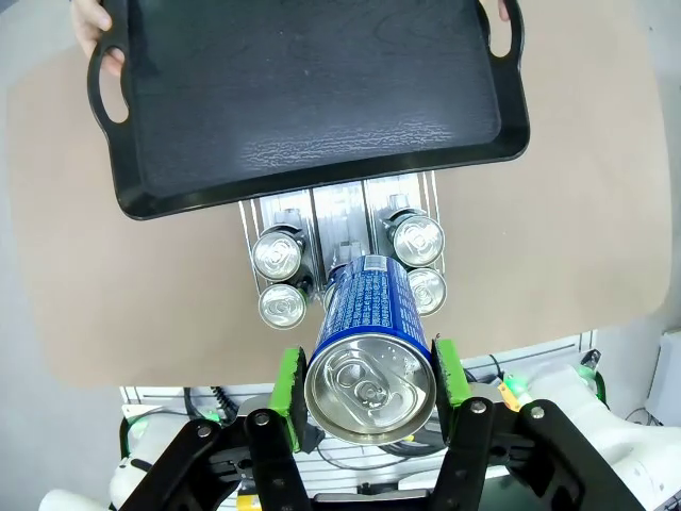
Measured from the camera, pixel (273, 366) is 557 millimetres away.
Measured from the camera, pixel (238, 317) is 544 millimetres away.
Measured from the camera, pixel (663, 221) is 506 millimetres away.
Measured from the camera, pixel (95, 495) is 1695 millimetres away.
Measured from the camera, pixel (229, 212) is 516 millimetres away.
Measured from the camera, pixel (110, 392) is 1541 millimetres away.
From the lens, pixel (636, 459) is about 379 millimetres away.
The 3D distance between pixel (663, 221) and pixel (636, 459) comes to 403 millimetres.
